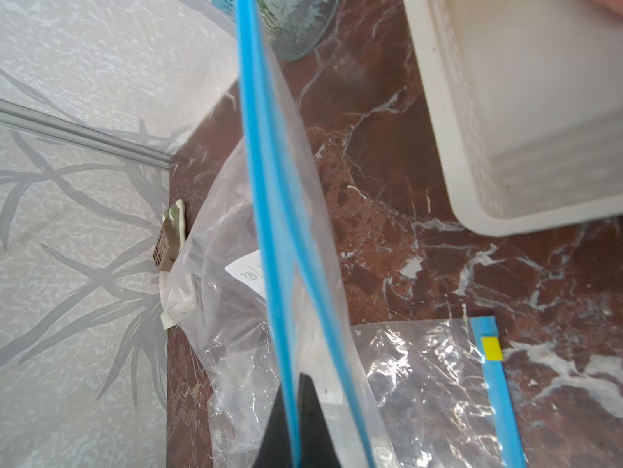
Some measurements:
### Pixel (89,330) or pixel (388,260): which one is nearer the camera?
Pixel (388,260)

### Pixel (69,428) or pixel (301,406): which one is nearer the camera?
Pixel (301,406)

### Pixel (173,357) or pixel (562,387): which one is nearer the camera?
Pixel (562,387)

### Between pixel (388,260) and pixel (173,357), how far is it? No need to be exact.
Approx. 0.50 meters

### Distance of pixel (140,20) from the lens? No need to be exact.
Approx. 0.39 meters

